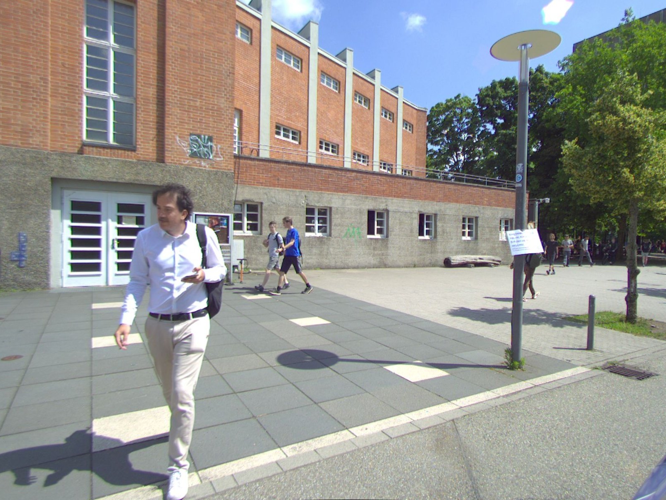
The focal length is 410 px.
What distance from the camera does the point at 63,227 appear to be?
10.3m

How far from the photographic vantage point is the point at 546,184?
35.6 m

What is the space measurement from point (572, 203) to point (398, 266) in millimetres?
18664

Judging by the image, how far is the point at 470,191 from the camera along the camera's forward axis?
20.9 meters

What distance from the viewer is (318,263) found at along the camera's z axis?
54.6 feet

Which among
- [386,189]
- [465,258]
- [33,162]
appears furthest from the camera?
[465,258]

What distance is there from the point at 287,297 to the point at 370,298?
6.35 feet

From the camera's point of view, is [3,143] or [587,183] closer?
[587,183]

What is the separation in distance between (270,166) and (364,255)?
5.36 m

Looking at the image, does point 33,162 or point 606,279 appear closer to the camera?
point 33,162

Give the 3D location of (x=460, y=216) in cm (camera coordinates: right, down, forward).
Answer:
(643, -165, 2055)

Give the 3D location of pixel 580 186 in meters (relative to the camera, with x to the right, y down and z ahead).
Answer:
(5.10, -1.26, 8.24)

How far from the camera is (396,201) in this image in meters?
18.5

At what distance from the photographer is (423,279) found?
45.5ft

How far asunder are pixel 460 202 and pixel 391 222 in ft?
14.8

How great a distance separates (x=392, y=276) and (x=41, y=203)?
1014cm

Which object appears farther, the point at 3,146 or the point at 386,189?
the point at 386,189

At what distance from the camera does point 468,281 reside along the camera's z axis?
13.9 meters

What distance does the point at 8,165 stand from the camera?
9406mm

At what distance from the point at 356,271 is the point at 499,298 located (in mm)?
6560

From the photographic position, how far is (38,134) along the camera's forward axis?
31.8 ft

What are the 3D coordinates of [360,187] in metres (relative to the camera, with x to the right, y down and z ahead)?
(1.19, -2.56, 17.51)

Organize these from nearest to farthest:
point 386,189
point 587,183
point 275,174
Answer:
point 587,183, point 275,174, point 386,189
